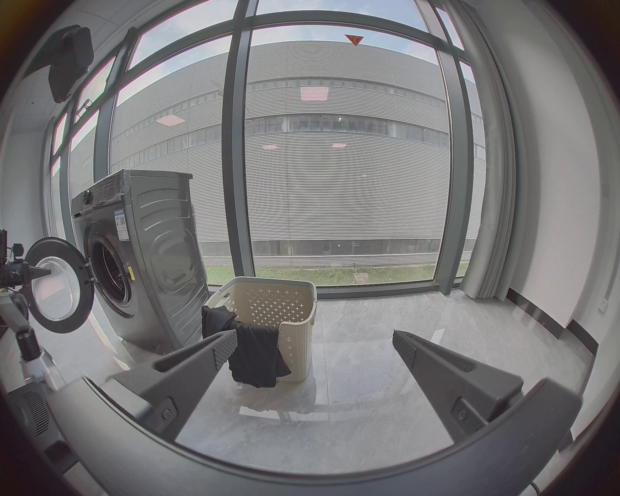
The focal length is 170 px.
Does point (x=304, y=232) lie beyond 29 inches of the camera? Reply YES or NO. YES
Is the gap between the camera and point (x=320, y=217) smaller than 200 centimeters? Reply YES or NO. YES
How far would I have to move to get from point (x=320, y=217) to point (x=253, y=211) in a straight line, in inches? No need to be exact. 17 inches
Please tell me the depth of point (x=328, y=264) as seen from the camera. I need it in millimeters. 1139 millimeters
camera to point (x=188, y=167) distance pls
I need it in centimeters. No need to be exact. 91 centimeters
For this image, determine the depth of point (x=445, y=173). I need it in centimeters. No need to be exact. 94 centimeters
